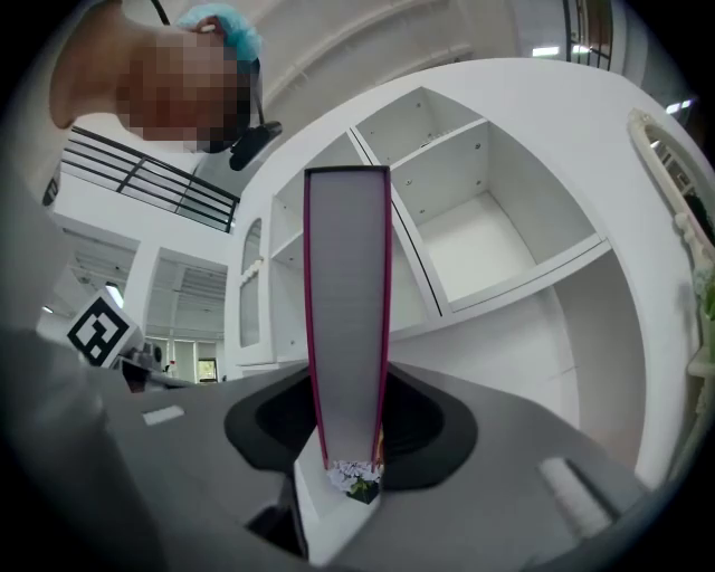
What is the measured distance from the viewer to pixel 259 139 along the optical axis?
19.2cm

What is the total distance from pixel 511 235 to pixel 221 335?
6.397m

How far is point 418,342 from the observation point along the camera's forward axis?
0.438 m

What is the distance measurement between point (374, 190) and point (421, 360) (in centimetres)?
46.6

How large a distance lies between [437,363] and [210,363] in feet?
23.684

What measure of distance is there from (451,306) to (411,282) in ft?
0.898

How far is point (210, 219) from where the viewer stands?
1.723 metres

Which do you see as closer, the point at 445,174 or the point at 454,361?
the point at 445,174

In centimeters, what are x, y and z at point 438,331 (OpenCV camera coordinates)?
(22.1, 13.4, 41.6)

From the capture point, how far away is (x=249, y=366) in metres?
0.473

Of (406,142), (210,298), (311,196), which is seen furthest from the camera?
(210,298)

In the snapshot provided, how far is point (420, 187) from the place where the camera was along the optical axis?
36.6cm

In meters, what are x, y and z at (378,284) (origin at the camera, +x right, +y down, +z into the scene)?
(0.011, 0.002, 0.084)

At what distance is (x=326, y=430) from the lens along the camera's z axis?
0.302ft

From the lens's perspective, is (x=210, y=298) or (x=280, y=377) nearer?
(x=280, y=377)

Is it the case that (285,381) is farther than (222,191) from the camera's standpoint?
No

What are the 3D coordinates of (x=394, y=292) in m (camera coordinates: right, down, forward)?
(0.119, 0.033, 0.504)

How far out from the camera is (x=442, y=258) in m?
0.451

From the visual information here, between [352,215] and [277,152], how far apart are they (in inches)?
91.65

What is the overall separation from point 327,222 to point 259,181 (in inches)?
87.80

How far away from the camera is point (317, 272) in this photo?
0.269 ft

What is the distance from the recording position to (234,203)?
2055 mm

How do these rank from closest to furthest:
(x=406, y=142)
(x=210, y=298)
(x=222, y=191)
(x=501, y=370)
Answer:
(x=501, y=370)
(x=406, y=142)
(x=222, y=191)
(x=210, y=298)
